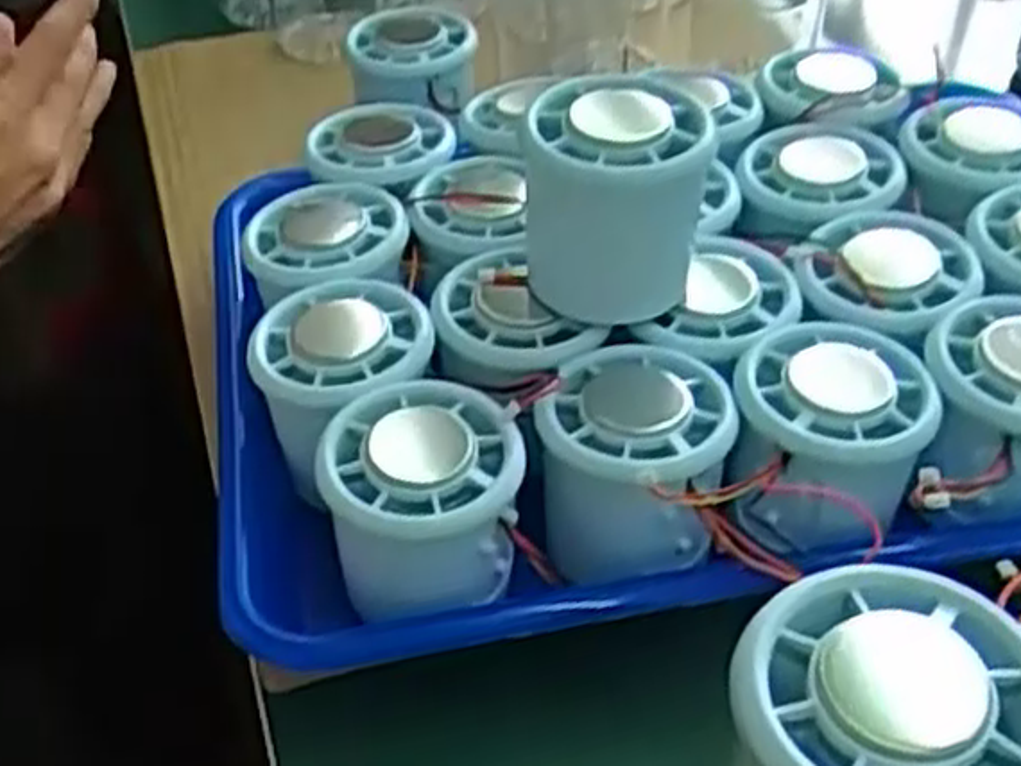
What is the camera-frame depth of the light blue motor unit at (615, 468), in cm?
37.4
